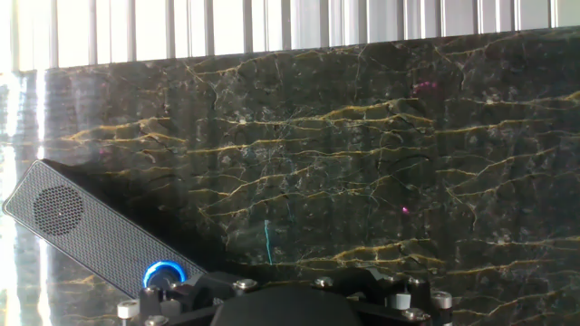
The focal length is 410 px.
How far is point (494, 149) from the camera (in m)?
0.426
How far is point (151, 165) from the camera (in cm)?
41.9
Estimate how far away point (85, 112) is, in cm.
41.7
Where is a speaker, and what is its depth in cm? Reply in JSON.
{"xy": [53, 205], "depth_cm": 36.2}
